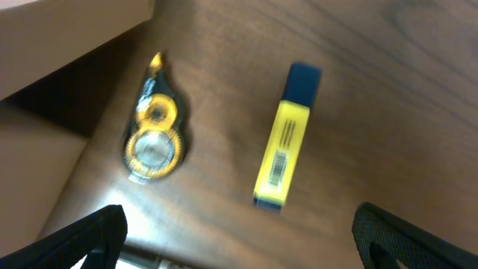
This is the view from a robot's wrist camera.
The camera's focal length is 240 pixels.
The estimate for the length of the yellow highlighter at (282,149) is 0.117 m.
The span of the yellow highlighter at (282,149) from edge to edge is 0.025 m.
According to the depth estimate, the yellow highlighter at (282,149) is 0.188 m from the camera.
